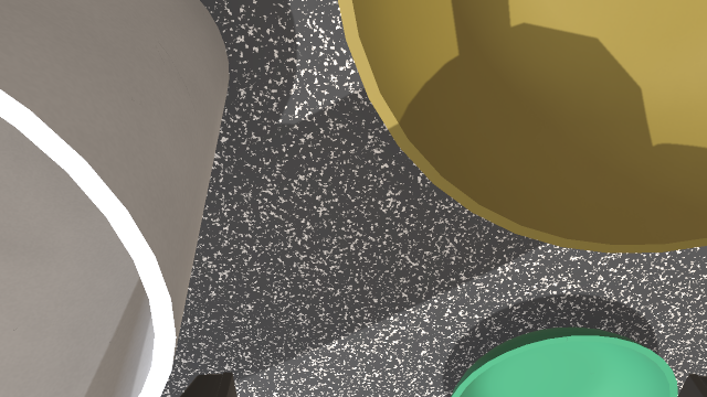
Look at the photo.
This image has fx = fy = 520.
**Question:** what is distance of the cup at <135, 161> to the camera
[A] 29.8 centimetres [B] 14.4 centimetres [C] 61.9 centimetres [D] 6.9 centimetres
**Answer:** D

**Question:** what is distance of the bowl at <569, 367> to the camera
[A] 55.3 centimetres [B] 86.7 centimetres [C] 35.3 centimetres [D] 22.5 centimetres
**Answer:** D

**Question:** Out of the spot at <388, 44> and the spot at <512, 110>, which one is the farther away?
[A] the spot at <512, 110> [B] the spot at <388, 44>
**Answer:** A

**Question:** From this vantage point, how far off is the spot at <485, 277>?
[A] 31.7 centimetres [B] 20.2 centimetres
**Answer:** B

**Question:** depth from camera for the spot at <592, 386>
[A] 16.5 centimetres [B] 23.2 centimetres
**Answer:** B

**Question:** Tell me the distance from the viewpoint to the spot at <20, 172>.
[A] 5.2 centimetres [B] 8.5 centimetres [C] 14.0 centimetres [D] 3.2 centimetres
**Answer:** C

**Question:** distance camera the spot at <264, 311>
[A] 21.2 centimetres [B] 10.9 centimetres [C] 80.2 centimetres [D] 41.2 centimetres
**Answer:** A

